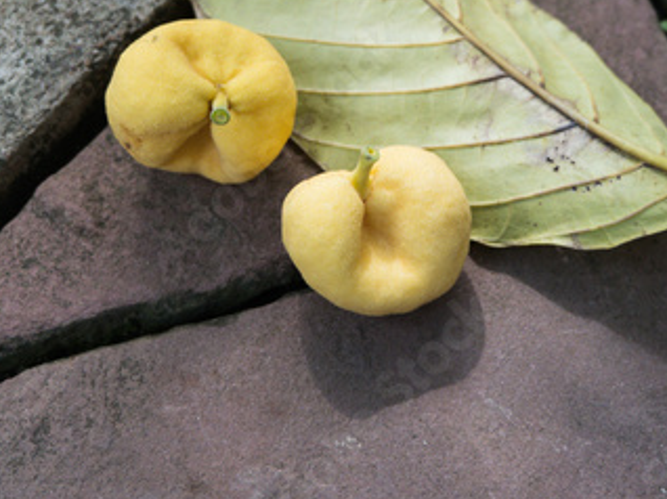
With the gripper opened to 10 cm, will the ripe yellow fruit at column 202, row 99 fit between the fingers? Yes
